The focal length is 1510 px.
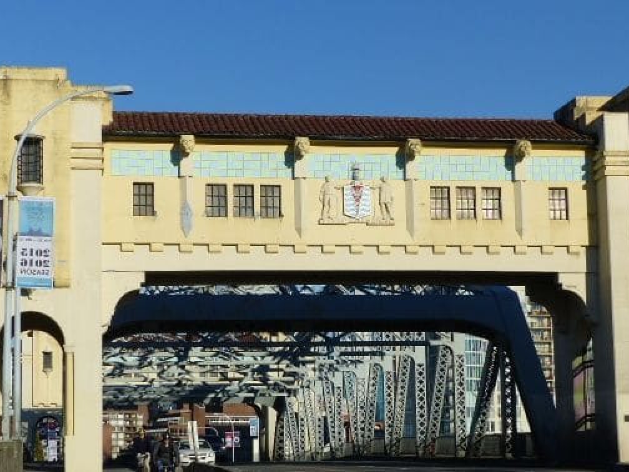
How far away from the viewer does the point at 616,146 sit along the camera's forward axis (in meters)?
47.5

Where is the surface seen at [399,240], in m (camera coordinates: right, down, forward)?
(2.63, 0.13, 46.91)

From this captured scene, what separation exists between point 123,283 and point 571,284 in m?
14.1

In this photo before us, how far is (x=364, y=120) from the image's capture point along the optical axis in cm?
4939

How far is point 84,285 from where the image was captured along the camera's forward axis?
44.8 meters

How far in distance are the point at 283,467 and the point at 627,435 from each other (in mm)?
14902

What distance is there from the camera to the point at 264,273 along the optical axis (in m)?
46.9

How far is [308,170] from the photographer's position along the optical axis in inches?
1842

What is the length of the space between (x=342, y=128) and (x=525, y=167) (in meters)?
5.91

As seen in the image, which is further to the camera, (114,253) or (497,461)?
(497,461)

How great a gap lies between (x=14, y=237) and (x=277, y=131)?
12.8 m

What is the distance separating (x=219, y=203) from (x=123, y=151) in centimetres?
332

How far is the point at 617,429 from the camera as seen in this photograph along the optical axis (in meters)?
46.6

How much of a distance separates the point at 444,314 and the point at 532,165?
537 inches

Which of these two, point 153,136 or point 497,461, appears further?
point 497,461

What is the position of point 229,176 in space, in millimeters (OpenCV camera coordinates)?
(-2598, -1832, 46446)

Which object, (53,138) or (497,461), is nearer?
(53,138)

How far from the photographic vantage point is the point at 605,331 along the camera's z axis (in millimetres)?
47598

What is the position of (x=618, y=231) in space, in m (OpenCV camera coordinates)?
(9.52, -0.13, 47.12)

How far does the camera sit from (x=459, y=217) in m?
47.4

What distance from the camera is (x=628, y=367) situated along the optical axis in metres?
46.9
